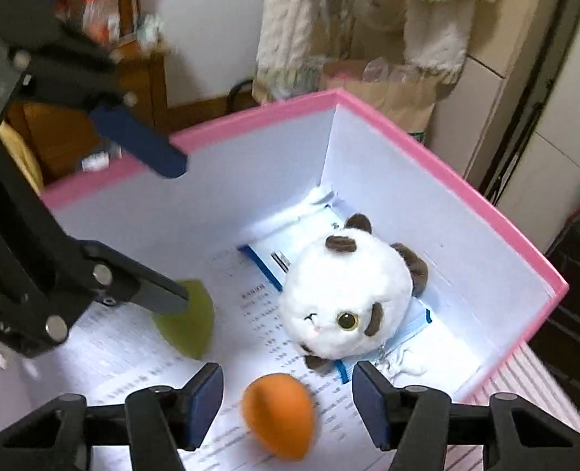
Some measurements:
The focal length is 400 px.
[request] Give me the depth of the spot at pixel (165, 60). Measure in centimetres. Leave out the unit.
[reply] 96.8
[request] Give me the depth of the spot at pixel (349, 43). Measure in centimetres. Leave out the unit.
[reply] 133.5
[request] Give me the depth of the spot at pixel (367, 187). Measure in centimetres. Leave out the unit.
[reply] 30.4
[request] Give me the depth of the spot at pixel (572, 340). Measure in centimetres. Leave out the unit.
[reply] 69.6
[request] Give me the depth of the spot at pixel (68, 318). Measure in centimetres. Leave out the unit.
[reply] 11.3
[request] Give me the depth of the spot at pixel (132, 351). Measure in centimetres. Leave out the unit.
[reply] 25.5
